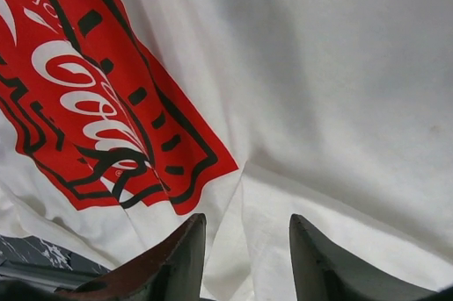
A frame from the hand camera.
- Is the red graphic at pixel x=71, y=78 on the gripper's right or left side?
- left
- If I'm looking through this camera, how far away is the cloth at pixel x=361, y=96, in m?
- 0.168 m
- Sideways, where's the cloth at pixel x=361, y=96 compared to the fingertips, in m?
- right 0.056 m
